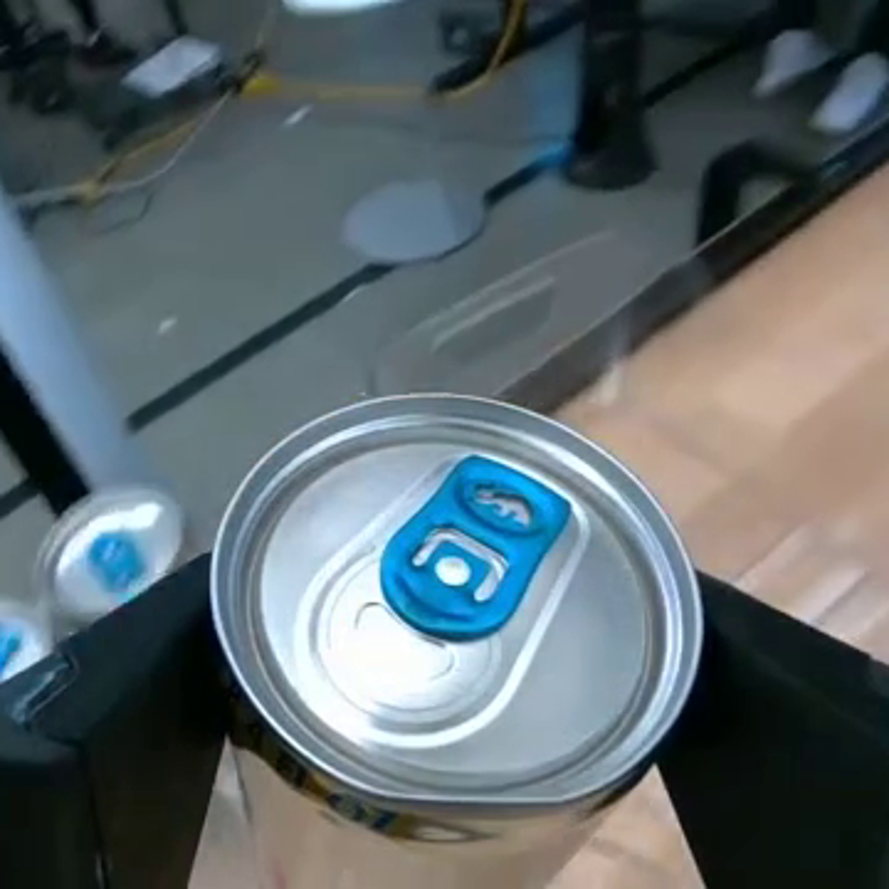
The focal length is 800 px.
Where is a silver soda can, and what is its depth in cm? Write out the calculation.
Location: (455, 588)
Opposite edges: (221, 642), (700, 642)
Apparent size = 700 - 221 = 479 px
Real size ~ 4.9 cm
Depth = focal length * real size / apparent size = 800 * 4.9 / 479 = 8.2 cm
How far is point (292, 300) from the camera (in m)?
2.037
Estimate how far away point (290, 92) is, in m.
2.949
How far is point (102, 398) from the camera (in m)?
1.154
